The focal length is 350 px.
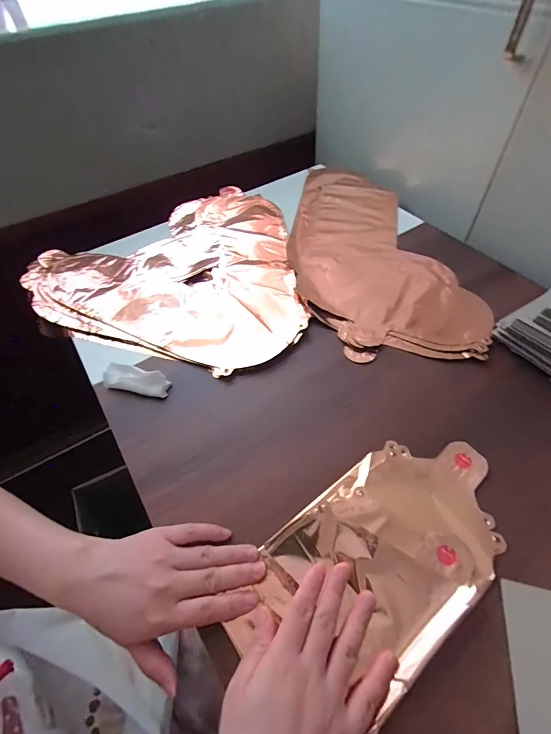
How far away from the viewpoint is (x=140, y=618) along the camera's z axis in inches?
10.27

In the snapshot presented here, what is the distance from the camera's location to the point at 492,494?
0.326 m

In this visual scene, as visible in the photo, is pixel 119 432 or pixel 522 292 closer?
pixel 119 432

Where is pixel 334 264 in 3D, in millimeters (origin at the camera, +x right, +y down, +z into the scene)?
(92, -159, 542)

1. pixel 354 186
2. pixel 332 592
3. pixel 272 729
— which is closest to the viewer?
pixel 272 729

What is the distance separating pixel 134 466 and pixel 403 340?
13.55 inches

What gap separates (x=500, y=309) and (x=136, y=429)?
1.554ft

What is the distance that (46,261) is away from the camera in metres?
0.546

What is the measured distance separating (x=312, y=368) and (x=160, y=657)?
298mm

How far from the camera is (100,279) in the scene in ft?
1.739

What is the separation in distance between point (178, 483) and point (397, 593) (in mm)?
215

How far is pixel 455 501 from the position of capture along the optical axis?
318mm

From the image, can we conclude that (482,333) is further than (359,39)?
No

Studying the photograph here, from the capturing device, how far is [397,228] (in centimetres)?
60.1

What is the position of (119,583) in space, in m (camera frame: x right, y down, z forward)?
(-0.121, 0.168, 0.272)

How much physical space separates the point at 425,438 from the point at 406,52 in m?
0.908

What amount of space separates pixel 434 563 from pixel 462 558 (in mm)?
23

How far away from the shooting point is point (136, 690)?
0.362 meters

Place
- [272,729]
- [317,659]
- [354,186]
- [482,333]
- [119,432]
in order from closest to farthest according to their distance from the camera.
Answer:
[272,729], [317,659], [119,432], [482,333], [354,186]

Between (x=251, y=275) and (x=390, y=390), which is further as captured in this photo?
(x=251, y=275)

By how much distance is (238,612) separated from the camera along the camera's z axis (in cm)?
27.4

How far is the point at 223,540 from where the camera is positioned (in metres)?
0.308

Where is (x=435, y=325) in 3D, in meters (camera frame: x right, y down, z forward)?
(0.209, -0.054, 0.455)
